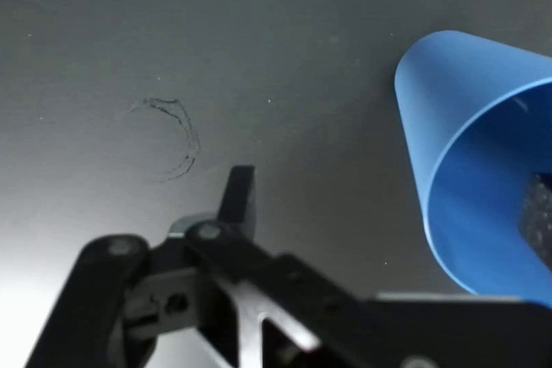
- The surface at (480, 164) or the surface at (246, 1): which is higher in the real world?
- It's the surface at (480, 164).
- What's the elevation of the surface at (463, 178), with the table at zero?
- It's 0.061 metres up.
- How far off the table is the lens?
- It's 0.298 metres up.
